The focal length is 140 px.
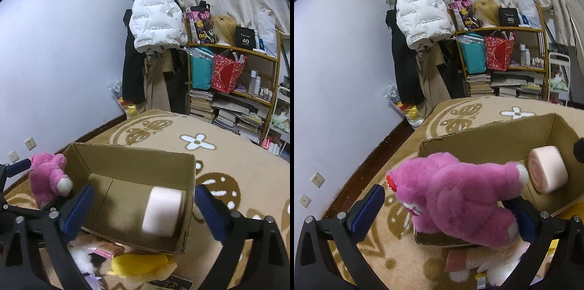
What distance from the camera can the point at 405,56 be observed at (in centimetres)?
83.0

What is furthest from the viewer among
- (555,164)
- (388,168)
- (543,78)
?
(543,78)

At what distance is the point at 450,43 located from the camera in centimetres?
94.3

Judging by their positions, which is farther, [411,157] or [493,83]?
[493,83]

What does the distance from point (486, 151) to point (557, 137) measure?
14.2cm

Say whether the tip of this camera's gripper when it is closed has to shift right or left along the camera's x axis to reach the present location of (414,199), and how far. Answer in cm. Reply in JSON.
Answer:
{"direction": "left", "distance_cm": 2.1}

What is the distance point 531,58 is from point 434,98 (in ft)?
3.02

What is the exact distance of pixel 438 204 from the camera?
76 millimetres

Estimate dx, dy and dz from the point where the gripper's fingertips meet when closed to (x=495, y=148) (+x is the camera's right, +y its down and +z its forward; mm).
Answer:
(92, -29, 92)

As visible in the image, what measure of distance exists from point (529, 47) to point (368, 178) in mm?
1779

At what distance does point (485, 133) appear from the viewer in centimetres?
19.9

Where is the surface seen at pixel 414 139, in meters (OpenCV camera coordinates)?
(-0.082, -0.019, 0.444)

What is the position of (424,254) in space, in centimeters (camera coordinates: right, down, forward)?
(-2.6, 18.1, 17.2)

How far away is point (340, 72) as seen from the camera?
689 mm

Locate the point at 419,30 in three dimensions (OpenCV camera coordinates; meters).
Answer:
(-0.117, -0.645, 0.567)

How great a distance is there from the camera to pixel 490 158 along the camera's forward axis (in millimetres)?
240

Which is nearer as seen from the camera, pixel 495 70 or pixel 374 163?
pixel 495 70

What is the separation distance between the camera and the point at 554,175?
15.6cm

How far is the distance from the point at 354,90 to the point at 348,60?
24.7cm

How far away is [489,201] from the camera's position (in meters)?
0.07

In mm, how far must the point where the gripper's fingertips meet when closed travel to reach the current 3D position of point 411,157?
254

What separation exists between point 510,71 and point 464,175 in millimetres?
1131

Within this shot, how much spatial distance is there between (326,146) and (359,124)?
32.2 cm

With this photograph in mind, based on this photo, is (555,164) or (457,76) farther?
(457,76)

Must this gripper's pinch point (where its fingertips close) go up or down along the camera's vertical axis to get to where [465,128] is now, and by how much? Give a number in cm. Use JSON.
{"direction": "up", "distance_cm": 8.5}

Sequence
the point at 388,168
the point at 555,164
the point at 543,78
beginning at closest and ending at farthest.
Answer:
the point at 555,164 → the point at 388,168 → the point at 543,78

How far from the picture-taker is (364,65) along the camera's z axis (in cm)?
82.9
